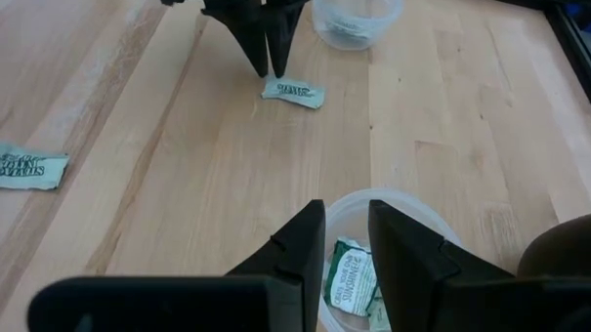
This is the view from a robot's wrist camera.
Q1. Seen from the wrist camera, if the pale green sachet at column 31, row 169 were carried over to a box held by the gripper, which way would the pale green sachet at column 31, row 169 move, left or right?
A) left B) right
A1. B

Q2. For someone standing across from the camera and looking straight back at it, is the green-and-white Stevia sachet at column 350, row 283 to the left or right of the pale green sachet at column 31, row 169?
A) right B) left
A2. B

